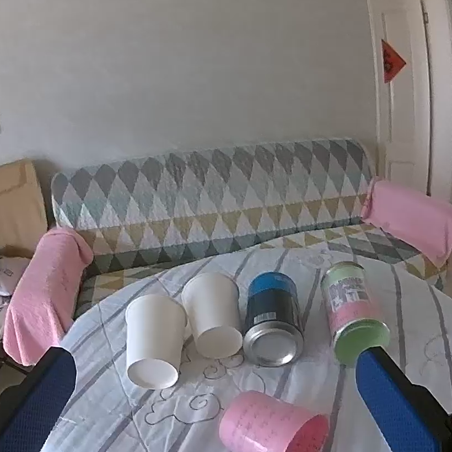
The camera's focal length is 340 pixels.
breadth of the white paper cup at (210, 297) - 0.057 m
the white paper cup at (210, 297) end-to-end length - 0.100 m
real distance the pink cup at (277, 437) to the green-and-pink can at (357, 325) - 0.153 m
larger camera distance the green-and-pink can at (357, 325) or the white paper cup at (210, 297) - the white paper cup
